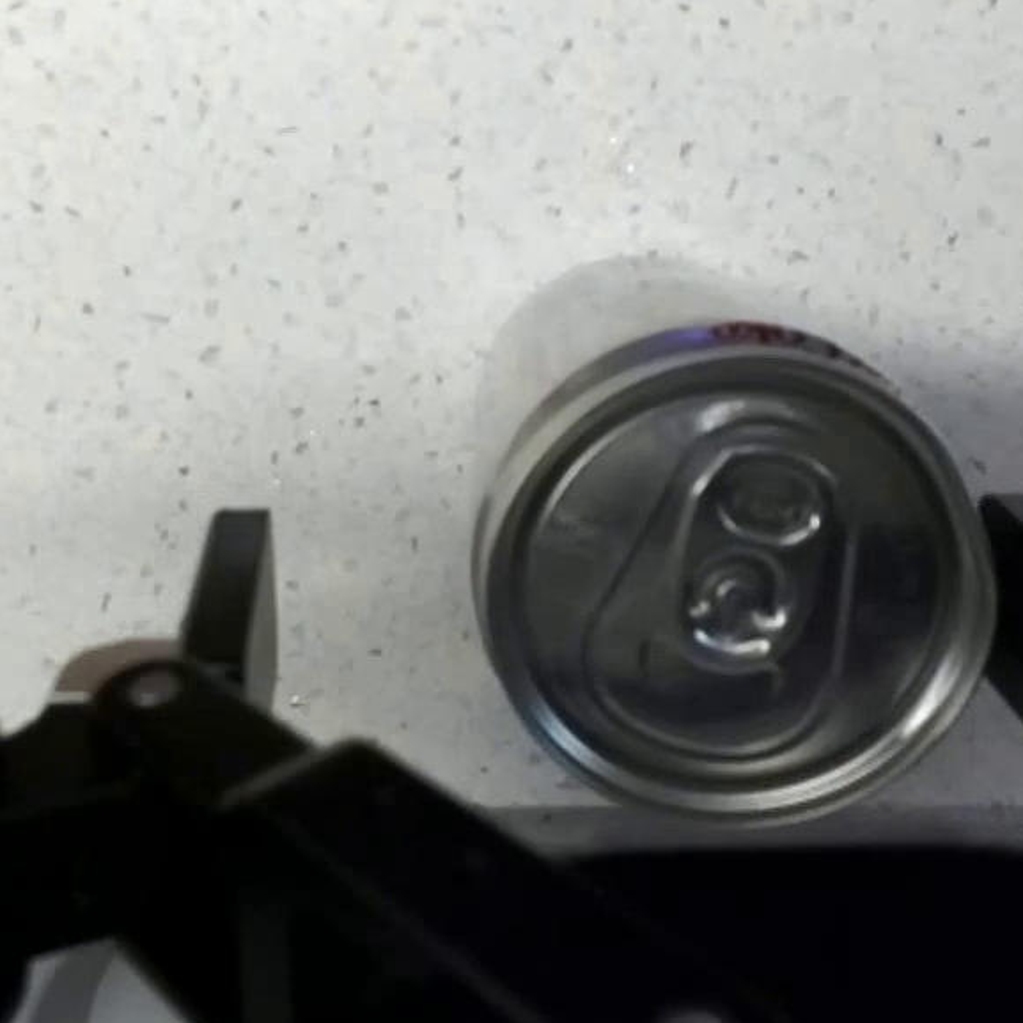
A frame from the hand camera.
What's the grey can's width?
(a) 34 mm
(b) 55 mm
(b)
In this picture, how far from the camera is the grey can?
(a) 141 mm
(b) 65 mm
(a)
